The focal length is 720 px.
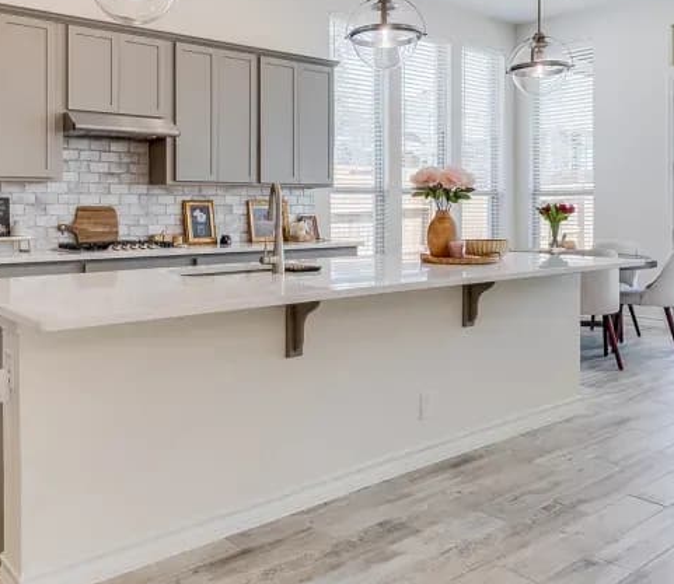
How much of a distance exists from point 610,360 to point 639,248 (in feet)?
6.49

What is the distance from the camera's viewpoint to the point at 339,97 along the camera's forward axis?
21.1ft

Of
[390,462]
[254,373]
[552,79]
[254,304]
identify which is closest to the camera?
[254,304]

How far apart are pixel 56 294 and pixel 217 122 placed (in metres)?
3.14

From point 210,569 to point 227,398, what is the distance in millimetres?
573

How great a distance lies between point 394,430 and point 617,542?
99 centimetres

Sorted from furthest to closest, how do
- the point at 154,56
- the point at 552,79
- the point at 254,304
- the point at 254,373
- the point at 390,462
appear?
the point at 154,56, the point at 552,79, the point at 390,462, the point at 254,373, the point at 254,304

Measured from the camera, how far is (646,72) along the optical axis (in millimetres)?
7092

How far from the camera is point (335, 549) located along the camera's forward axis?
2586 mm

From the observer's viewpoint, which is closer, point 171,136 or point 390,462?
point 390,462

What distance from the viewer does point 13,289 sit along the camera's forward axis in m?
2.46

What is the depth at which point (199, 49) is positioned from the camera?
5.05m

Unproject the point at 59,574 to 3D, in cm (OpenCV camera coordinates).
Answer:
(-86, 87, 226)

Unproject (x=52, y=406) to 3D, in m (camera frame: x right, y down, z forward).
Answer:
(-0.88, 0.35, 2.22)

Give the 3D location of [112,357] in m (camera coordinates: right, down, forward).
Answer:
(-0.73, 0.21, 2.34)

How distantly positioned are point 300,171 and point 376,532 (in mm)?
3604

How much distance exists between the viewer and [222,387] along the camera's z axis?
104 inches

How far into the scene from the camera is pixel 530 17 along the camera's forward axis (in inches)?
305

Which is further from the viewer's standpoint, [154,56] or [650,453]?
[154,56]

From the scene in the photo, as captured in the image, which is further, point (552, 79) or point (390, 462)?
point (552, 79)

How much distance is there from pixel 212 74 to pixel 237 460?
10.9 feet

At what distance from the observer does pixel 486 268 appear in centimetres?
338

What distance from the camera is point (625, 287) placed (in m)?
5.89
